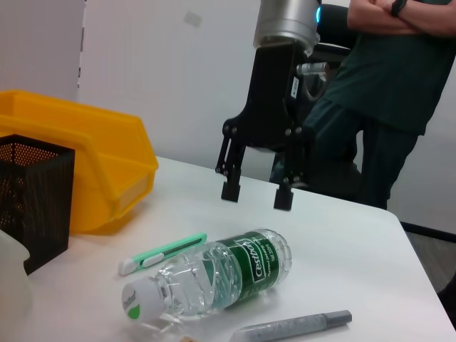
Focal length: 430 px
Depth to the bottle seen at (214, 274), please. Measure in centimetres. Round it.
37 cm

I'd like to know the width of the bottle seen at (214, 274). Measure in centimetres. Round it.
6 cm

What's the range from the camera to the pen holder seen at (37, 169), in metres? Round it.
0.38 m

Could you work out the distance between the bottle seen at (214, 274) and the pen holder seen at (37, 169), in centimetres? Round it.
18 cm

